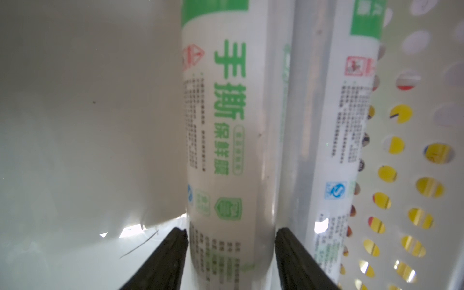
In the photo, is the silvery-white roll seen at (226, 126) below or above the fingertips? Above.
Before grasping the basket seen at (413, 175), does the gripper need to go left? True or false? False.
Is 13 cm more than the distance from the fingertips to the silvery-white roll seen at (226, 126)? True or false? True.
